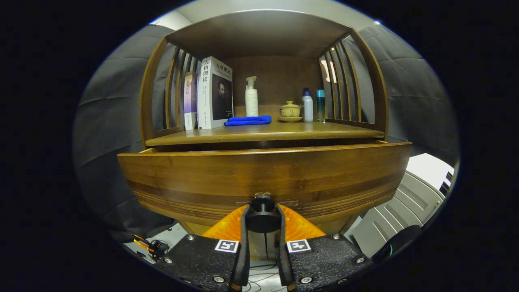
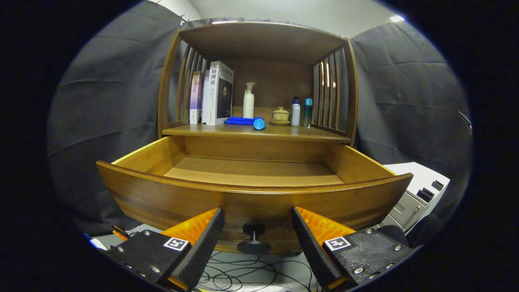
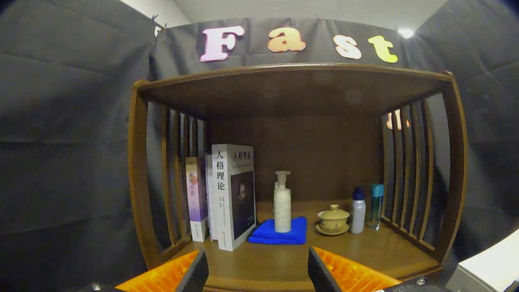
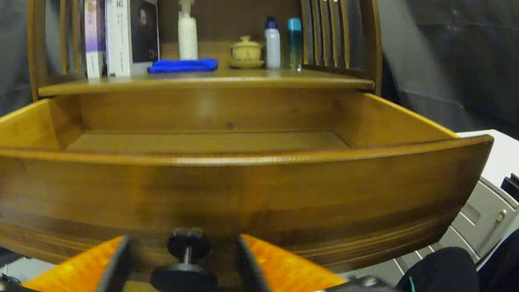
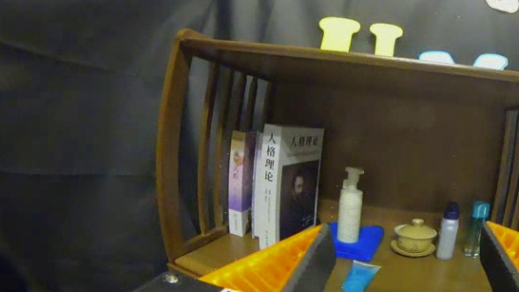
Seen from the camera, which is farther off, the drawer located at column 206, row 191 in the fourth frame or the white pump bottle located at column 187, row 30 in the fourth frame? Between the drawer located at column 206, row 191 in the fourth frame and the white pump bottle located at column 187, row 30 in the fourth frame, the object deeper in the scene is the white pump bottle.
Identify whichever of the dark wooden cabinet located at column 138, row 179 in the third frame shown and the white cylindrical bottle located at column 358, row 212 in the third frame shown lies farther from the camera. Of the dark wooden cabinet located at column 138, row 179 in the third frame shown and the white cylindrical bottle located at column 358, row 212 in the third frame shown, the one sitting further away is the white cylindrical bottle.
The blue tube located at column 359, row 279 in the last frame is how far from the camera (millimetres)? From the lens, the blue tube located at column 359, row 279 in the last frame is about 428mm away.
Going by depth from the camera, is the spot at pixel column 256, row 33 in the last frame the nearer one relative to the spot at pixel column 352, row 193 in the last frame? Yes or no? no
